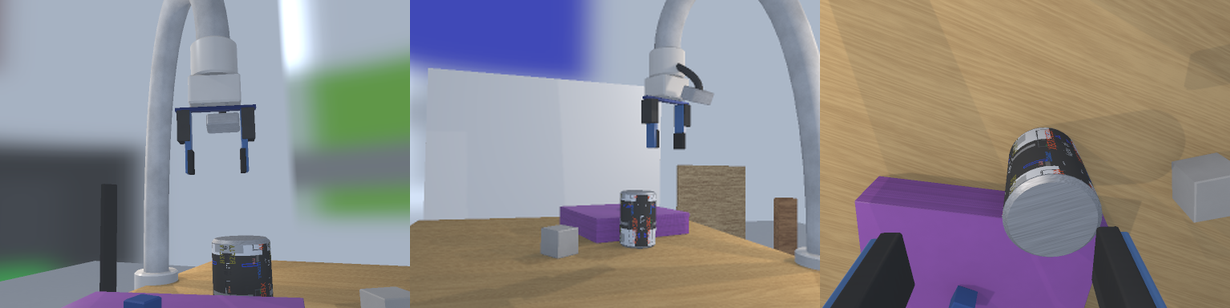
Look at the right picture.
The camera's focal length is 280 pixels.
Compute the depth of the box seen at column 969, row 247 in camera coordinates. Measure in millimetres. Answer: ~291 millimeters
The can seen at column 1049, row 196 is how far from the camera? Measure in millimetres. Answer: ~198 millimeters
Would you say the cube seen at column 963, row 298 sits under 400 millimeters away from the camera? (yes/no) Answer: yes
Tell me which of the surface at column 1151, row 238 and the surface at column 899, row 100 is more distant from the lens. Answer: the surface at column 1151, row 238
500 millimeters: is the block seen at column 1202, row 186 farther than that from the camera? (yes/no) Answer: no
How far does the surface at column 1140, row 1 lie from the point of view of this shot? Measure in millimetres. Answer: ~247 millimeters
